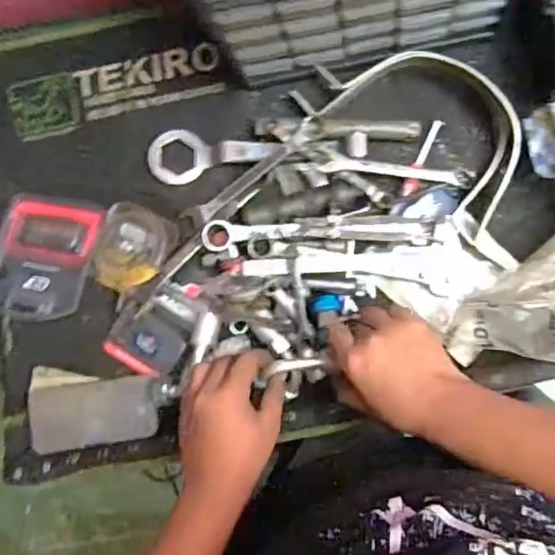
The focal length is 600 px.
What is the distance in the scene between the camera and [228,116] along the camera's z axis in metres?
0.680

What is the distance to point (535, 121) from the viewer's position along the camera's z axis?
581 mm

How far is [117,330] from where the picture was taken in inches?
27.24

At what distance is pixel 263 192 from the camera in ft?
2.163

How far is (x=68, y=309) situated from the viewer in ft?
2.233

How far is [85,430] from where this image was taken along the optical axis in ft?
2.225

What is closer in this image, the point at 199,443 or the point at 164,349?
the point at 199,443

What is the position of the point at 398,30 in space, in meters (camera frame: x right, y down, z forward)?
(0.127, -0.256, 0.592)

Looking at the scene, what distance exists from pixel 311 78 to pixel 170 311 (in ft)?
1.010

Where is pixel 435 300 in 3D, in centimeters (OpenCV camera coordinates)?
(17.5, 2.4, 63.7)

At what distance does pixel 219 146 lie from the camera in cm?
66.3

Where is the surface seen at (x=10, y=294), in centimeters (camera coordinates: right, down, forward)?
(-28.6, 1.7, 69.2)

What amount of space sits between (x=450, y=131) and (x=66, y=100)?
0.440 meters

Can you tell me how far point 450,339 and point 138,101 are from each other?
44.1 cm

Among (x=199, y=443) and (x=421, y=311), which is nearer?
(x=199, y=443)

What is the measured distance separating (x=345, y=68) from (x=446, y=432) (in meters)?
0.400

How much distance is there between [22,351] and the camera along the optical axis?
0.721 m

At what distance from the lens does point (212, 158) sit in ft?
2.235

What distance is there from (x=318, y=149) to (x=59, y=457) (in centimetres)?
42.9

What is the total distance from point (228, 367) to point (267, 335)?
3.57 inches
